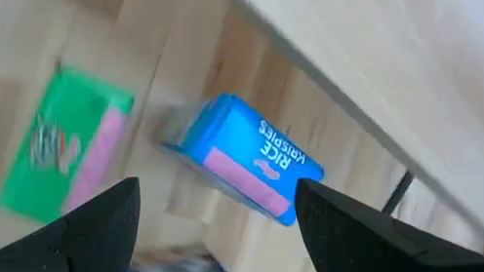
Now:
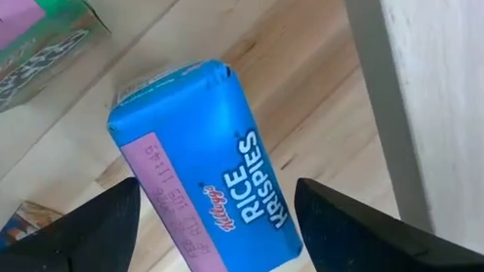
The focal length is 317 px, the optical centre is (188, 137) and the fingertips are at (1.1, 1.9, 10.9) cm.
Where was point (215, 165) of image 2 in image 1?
[252, 147]
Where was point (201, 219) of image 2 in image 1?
[261, 180]
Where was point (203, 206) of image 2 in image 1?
[258, 172]
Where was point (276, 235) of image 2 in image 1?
[305, 167]
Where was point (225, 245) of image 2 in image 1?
[277, 187]
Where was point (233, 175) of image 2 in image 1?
[264, 147]
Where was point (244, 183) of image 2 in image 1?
[272, 149]
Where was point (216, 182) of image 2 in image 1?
[258, 156]
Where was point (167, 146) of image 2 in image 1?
[226, 151]
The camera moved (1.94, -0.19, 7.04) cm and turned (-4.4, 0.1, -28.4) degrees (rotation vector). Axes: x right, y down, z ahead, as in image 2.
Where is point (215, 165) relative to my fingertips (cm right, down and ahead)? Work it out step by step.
In image 1: (252, 147)
Lens distortion: small, but the parallax is too slight for a reliable depth
Depth by eye ≈ 9.2 cm
Right of the camera = (x - centre x) × depth / focal length = (215 - 188) × 9.2 / 317 = 0.8 cm
Down from the camera = (y - centre y) × depth / focal length = (165 - 137) × 9.2 / 317 = 0.8 cm
From the fingertips = (right, down, depth) - fingertips = (0.8, 0.8, 9.2) - (1.1, 1.9, 10.9) = (-0.3, -1.1, -1.7) cm
Would closing now pinch that exact spot? maybe
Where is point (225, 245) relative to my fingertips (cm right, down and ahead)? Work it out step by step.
In image 1: (277, 187)
Lens distortion: small
Without the rotation = (277, 187) rotated by (4.4, -0.1, 28.4) degrees = (247, 199)
Disparity in y = 199 - 245 = -46 px
Pixels from centre = 199 - 137 = 62 px
Depth = (focal length × move down - pixels from centre × move ahead) / disparity = (317 × (-0.19) - 62 × 7.04) / (-46) = (-60.23 - 436.48) / (-46) = -496.71 / (-46) = 10.8 cm
Right of the camera = (x - centre x) × depth / focal length = (225 - 188) × 10.8 / 317 = 1.3 cm
Down from the camera = (y - centre y) × depth / focal length = (245 - 137) × 10.8 / 317 = 3.7 cm
From the fingertips = (right, down, depth) - fingertips = (1.3, 3.7, 10.8) - (1.1, 1.9, 10.9) = (0.2, 1.8, -0.1) cm
Would closing now pinch that exact spot? maybe
